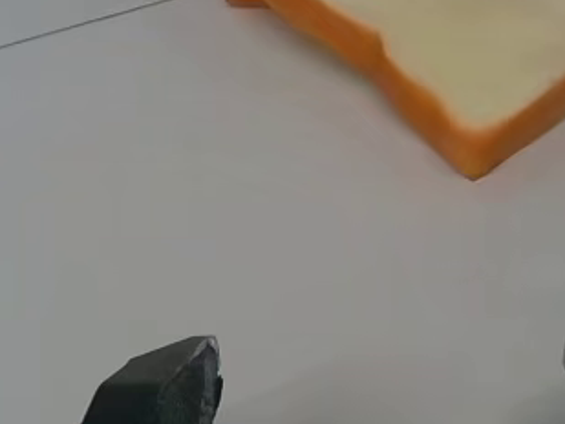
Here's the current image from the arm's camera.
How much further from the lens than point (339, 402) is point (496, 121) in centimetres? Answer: 3.7 cm.
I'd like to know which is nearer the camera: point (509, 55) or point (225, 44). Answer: Point (509, 55) is in front.
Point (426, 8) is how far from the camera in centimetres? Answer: That's 18.8 cm.
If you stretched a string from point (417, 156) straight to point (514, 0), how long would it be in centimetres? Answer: My estimate is 5.1 cm.
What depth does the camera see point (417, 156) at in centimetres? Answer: I'd estimate 17.2 cm.
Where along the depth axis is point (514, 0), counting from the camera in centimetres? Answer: Approximately 18.7 cm.
